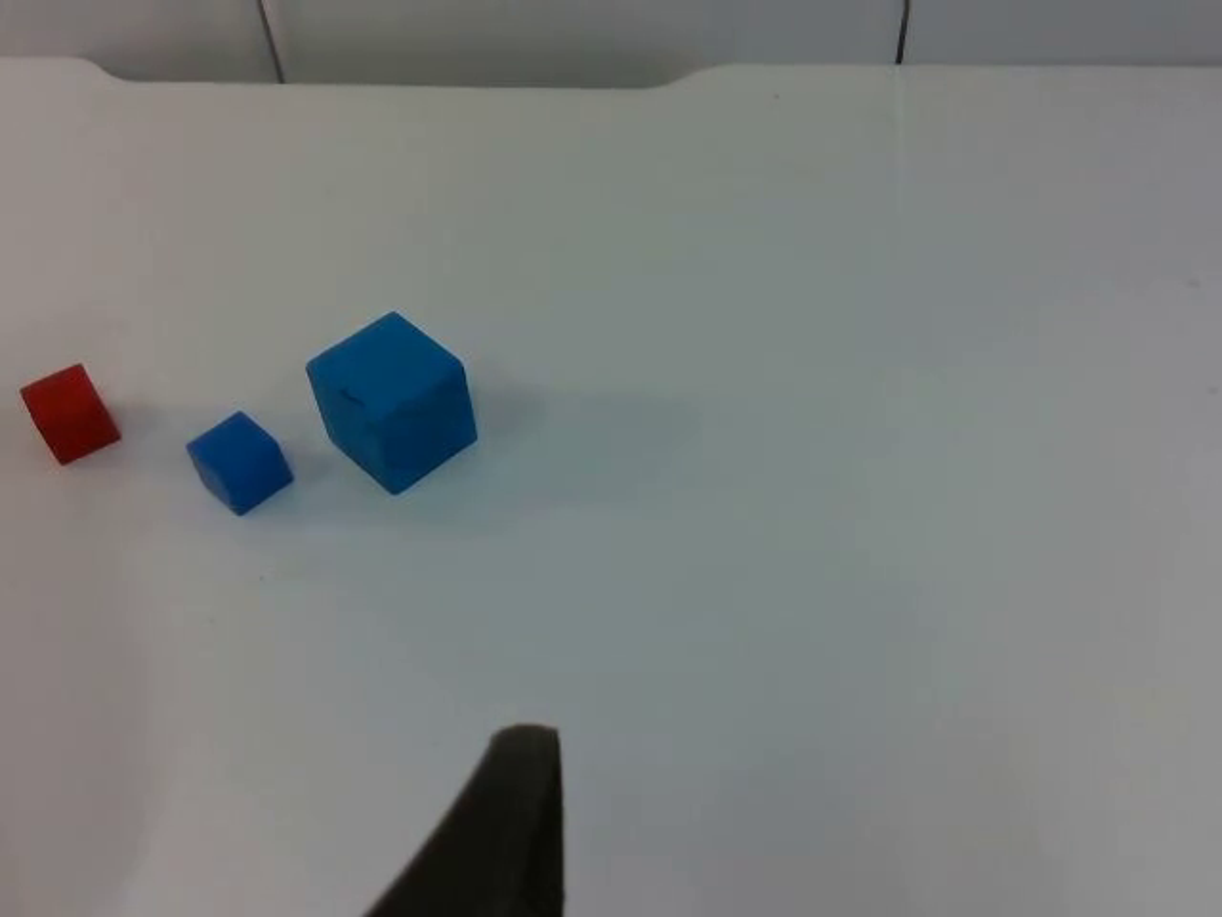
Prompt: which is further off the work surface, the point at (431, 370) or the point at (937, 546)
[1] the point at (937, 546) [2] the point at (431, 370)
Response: 2

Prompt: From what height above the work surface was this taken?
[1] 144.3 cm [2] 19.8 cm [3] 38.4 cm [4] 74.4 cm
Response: 3

